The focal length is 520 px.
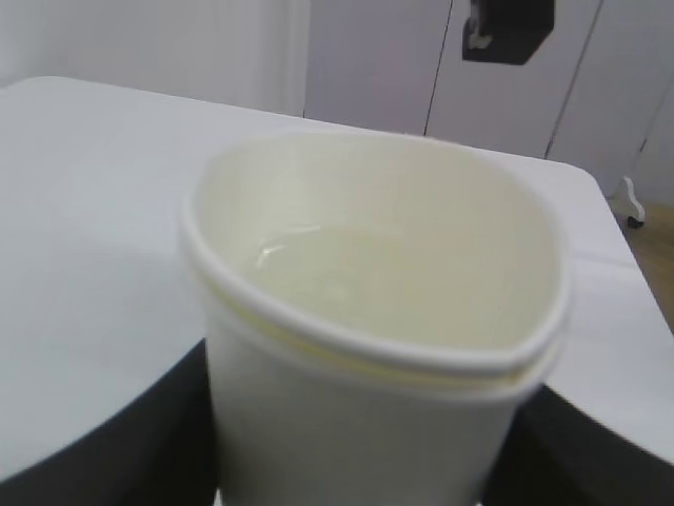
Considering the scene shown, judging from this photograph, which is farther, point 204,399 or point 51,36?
point 51,36

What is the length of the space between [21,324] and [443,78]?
1.578 metres

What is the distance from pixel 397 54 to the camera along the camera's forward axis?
161.8cm

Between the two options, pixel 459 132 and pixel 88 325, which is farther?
pixel 459 132

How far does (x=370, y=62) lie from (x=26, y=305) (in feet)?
4.942

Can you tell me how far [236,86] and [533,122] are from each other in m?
1.051

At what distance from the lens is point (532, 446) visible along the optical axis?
7.8 cm

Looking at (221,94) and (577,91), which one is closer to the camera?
(221,94)

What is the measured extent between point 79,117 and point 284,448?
0.470 metres

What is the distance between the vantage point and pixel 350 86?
1680mm

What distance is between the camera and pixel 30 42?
1.809ft

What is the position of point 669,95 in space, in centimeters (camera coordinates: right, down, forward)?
(106.3, -44.9, 167.3)

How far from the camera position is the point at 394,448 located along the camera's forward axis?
0.077 meters

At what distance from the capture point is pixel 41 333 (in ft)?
0.837

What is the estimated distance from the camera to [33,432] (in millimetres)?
211

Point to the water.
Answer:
[369, 278]

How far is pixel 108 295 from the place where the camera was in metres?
0.282

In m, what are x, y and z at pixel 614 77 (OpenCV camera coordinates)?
(0.873, -0.498, 1.647)
